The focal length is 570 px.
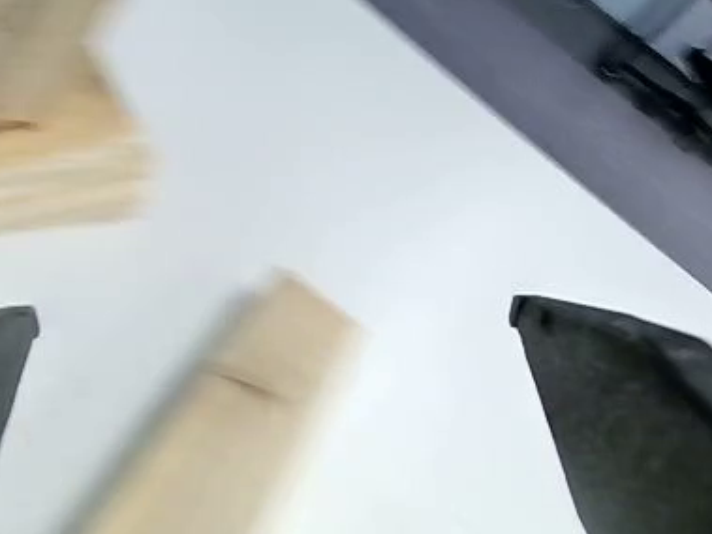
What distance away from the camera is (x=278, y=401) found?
17.2 cm

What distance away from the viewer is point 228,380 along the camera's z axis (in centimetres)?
16.8

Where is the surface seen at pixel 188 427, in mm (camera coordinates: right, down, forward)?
(-46, 44, 153)

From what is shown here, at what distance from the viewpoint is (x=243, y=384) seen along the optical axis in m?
0.170

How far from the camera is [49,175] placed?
17.8 cm

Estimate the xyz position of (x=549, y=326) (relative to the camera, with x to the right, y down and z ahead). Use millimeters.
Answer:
(31, 9, 95)

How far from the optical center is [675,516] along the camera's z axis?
0.068m

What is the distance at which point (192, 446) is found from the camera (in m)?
0.150

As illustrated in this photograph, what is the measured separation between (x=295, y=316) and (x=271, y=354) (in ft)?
0.066

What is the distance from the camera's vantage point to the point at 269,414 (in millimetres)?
168

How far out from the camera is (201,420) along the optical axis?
0.511 ft

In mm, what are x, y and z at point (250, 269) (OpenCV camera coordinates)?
(-42, 1, 221)

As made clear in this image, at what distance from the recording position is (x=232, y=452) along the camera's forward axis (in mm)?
155
